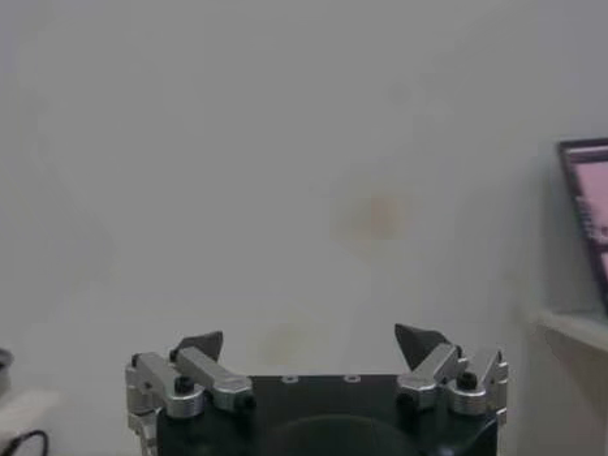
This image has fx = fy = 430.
For this image, determine the depth of the point at (464, 245). In inches, please. A rough figure will do. Tell me briefly. Roughly 25 inches from the viewpoint.
Estimate, in the real 3D scene, the distance from the point at (556, 26) to the point at (345, 274). In inches, please. A rough figure will do. Answer in a sentence. I get 19 inches.
does the point at (143, 155) sit further than 50 inches away from the lens
Answer yes or no. no
how far is it the point at (143, 155) to the point at (249, 339)
In inches, please. A rough figure will do. Answer in a sentence. It's about 12 inches.
Give the depth of the point at (556, 26) relative to the camera. In inches, please. A rough figure will do. Answer in a sentence. That's 25 inches.
Give me the depth of the point at (591, 278). In inches, please. A rough figure will do. Tell me briefly. 26 inches, roughly.
How far is the point at (426, 276) from the point at (464, 245)? In inches, please. A rough figure will do. Tell me briefly. 3 inches or so.
Camera distance of the point at (249, 339)? In inches, please. A rough figure will do. Tell me briefly. Roughly 25 inches.
